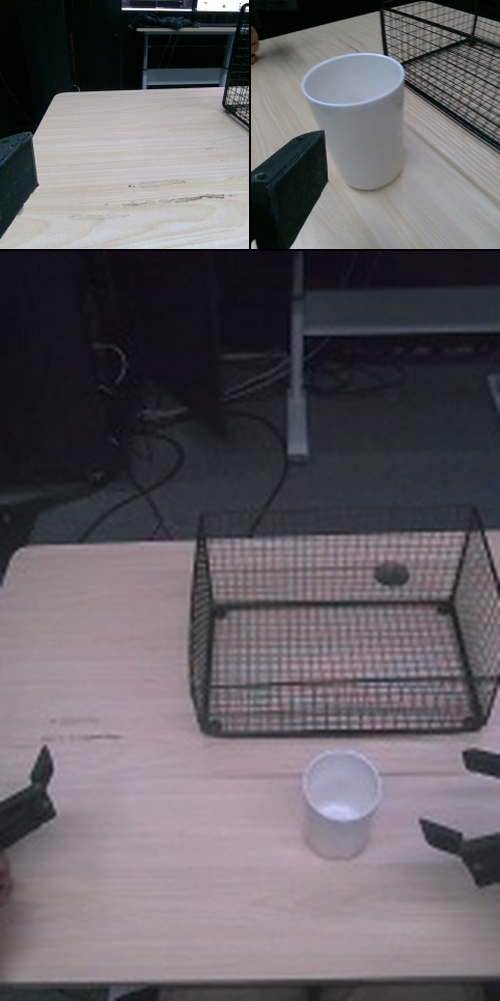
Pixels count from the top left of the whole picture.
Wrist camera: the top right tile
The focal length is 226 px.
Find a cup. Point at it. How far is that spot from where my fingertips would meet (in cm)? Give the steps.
Where the fingertips would meet: at (416, 137), depth ≈ 11.2 cm
Cup: at (356, 117), depth ≈ 14.3 cm
Ahead = object depth - fingertip depth = 14.3 - 11.2 = 3.1 cm
Right of the fingertips ≈ -3.6 cm
Down from the fingertips ≈ -1.1 cm
Straight-line distance = sqrt(ahead^2 + right^2 + down^2) = sqrt(3.1^2 + (-3.6)^2 + (-1.1)^2) = 4.9 cm
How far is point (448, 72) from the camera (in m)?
0.358
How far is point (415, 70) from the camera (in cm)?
36.5
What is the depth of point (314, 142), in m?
0.080
